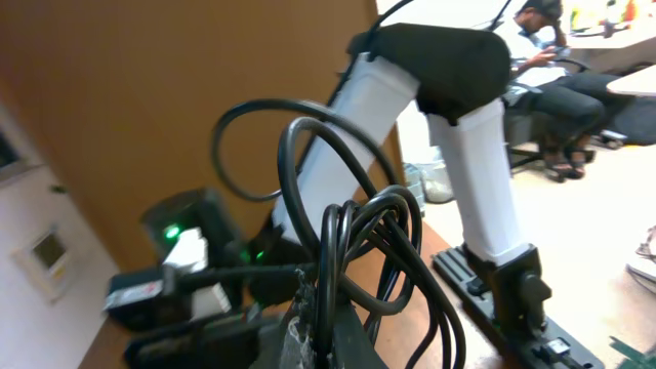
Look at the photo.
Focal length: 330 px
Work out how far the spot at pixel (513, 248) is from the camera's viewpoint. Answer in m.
Roughly 0.39 m.
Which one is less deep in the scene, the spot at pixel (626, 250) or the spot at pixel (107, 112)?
The spot at pixel (107, 112).
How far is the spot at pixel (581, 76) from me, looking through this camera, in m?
Roughly 2.13 m.
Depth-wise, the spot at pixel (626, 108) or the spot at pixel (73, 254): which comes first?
The spot at pixel (73, 254).
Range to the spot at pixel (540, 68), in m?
Roughly 2.21 m.
